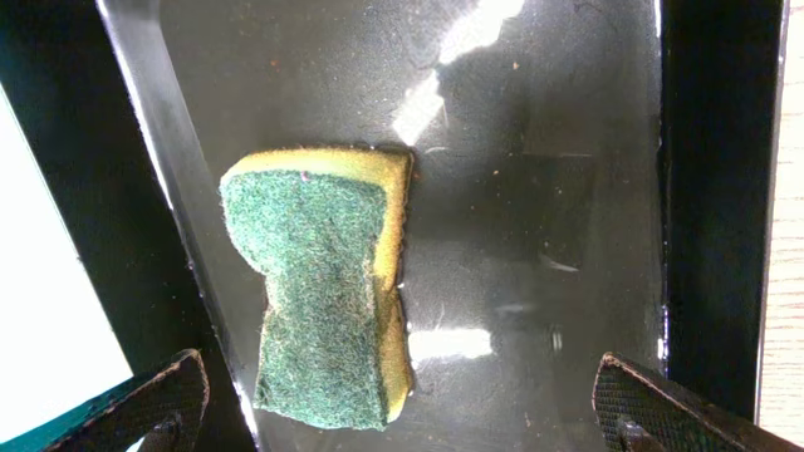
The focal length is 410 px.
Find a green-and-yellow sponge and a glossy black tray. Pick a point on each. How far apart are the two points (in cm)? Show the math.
Green-and-yellow sponge: pixel (328, 301), depth ≈ 12.8 cm
Glossy black tray: pixel (528, 188), depth ≈ 13.1 cm
Gap across the image ≈ 7.3 cm
Depth gap = 13.1 - 12.8 = 0.3 cm
Distance = √(gap across the image² + depth gap²) = √(7.3² + 0.3²) = 7.3 cm
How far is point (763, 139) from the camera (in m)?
0.085
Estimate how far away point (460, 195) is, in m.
0.136
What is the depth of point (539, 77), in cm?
12.0
